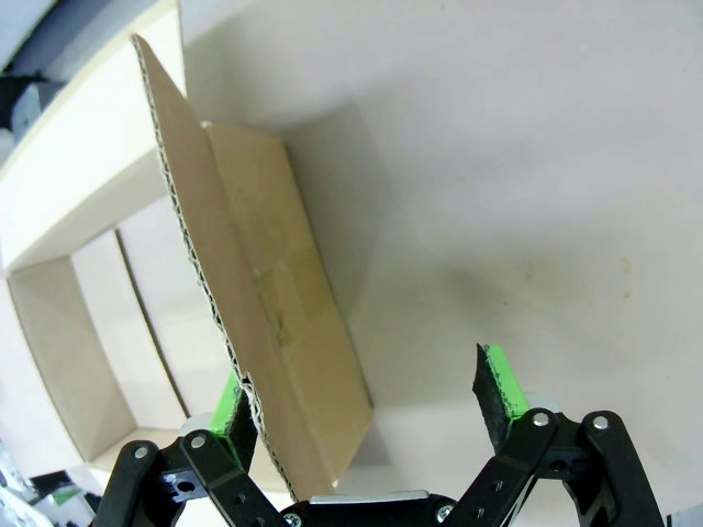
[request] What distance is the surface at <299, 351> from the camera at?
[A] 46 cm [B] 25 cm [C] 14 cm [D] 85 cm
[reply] B
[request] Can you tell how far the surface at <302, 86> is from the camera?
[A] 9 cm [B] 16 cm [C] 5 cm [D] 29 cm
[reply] D
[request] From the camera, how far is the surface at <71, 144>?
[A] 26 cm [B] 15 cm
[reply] A
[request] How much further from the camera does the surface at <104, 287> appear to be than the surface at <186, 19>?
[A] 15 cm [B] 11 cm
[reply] B
